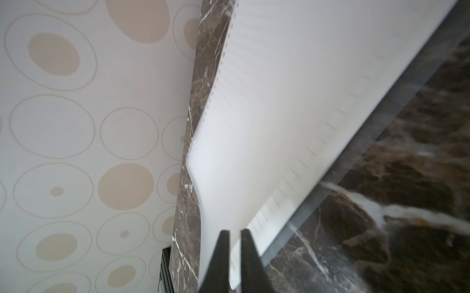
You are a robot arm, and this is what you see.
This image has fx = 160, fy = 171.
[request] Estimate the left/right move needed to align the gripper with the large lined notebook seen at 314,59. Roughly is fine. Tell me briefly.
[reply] 5 cm right or so.
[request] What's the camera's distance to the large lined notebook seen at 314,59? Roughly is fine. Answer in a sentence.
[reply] The camera is 11 cm from the large lined notebook seen at 314,59.
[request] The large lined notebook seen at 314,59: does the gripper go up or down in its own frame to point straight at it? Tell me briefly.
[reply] Move up.
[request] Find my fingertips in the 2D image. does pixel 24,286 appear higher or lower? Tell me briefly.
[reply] In the 2D image, pixel 24,286 appears lower than the fingertips.
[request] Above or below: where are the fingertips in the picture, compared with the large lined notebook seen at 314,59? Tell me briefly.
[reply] In the picture, the fingertips are below the large lined notebook seen at 314,59.
